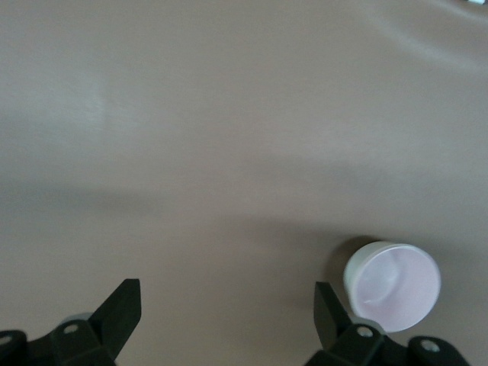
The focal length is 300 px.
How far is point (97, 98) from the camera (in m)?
0.36
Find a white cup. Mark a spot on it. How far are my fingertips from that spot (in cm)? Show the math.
Where the fingertips would meet: pixel (227, 298), depth ~ 16.4 cm
White cup: pixel (392, 280), depth ~ 40.3 cm
Ahead = object depth - fingertip depth = 40.3 - 16.4 = 23.9 cm
Right of the fingertips ~ 21.1 cm
Down from the fingertips ~ 6.7 cm
Distance = sqrt(ahead**2 + right**2 + down**2) = sqrt(23.9**2 + 21.1**2 + 6.7**2) = 32.6 cm
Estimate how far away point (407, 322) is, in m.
0.41
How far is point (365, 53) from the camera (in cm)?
38.2
